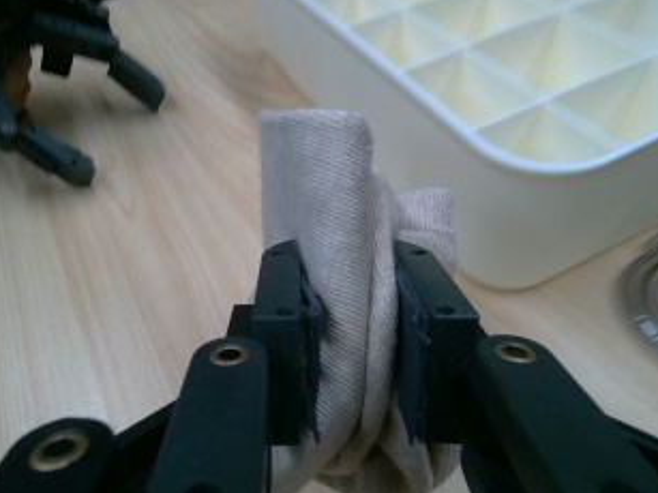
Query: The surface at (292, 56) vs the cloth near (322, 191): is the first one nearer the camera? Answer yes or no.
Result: No.
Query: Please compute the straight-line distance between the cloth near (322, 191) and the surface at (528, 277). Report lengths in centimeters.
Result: I'd say 13.9 cm.
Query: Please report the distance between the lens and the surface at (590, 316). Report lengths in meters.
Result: Somewhere near 0.195 m.
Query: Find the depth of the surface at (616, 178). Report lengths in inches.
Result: Its depth is about 6.0 in.
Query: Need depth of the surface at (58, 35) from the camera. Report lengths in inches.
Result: Estimated at 10.8 in.
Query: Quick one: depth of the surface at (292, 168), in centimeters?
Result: 8.8 cm.
